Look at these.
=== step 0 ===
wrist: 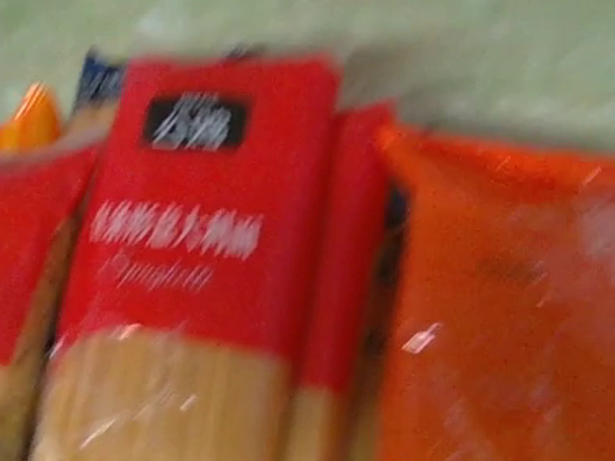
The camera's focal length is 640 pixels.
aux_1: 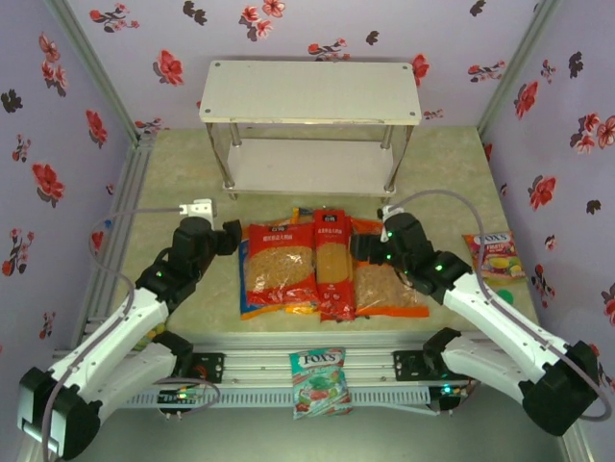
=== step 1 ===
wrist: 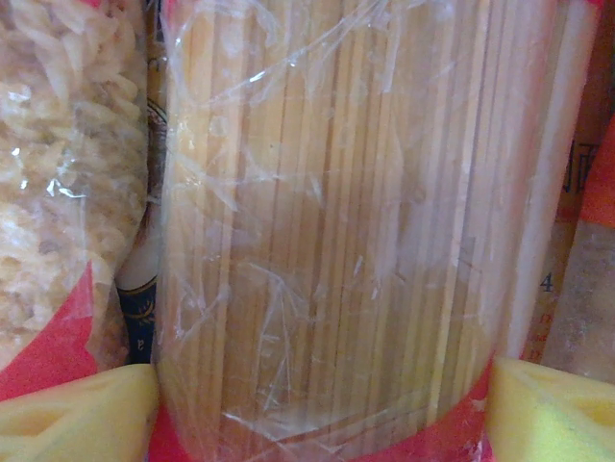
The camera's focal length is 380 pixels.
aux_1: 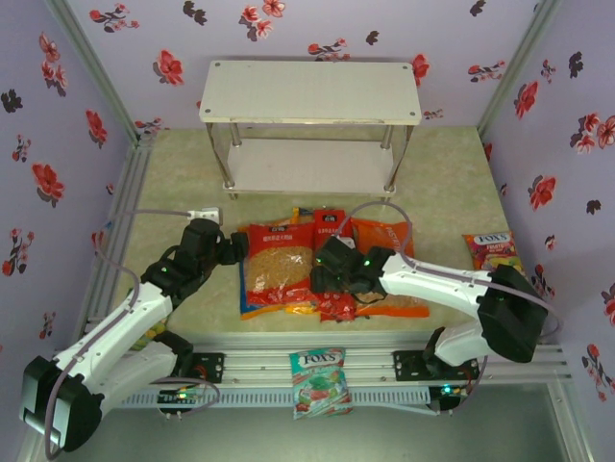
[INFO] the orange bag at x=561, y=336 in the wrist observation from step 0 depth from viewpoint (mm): 178
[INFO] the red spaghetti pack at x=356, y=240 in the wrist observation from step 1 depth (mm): 79
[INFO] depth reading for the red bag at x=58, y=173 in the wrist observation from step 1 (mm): 85
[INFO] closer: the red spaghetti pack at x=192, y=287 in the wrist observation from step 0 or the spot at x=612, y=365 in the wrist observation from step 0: spot at x=612, y=365 in the wrist observation from step 0
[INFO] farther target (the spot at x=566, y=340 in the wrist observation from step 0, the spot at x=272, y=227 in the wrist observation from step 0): spot at x=272, y=227 in the wrist observation from step 0
